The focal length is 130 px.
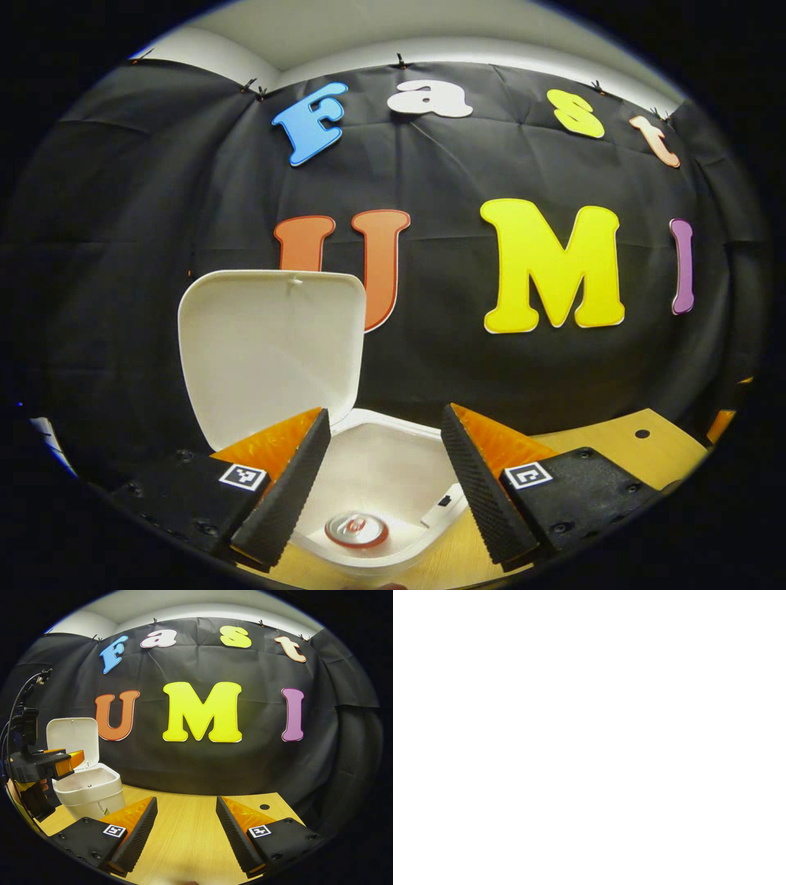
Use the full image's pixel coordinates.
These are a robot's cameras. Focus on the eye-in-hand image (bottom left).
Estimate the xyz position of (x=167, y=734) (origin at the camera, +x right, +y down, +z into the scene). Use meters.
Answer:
(-0.135, -0.019, 0.599)

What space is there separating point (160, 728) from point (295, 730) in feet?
2.218

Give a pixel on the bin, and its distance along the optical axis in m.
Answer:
(88, 790), 0.214 m

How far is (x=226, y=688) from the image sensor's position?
1.785 ft

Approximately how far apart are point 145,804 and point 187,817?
468mm

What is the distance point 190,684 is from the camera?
0.565 m

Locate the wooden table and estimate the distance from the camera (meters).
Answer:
(190, 831), 0.374 meters

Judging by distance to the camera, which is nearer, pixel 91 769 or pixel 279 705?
pixel 91 769

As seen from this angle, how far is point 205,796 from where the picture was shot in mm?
650

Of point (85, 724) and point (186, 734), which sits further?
point (186, 734)

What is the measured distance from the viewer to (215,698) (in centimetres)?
55.5

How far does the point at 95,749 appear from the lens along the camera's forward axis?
1.217 ft

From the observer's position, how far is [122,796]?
0.313 m

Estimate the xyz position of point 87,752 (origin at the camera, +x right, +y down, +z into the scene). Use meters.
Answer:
(-0.385, 0.057, 0.340)

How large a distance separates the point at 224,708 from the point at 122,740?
1.828 feet

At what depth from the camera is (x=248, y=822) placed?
0.080 m

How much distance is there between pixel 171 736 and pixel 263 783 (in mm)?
560

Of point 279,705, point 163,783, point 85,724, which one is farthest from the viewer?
point 163,783

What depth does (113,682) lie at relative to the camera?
604mm
